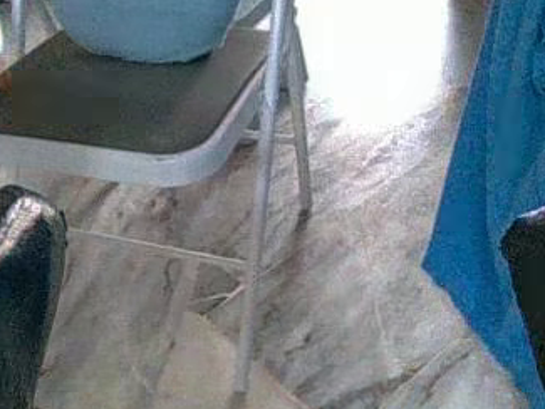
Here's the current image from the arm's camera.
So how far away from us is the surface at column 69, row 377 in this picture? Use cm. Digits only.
103.9
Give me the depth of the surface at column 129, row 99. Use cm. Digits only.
88.5
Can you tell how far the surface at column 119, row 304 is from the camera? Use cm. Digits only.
115.6
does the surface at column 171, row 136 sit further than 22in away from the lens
Yes.
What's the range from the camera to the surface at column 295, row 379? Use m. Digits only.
1.031
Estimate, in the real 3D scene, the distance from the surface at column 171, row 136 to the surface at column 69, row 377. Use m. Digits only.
0.459
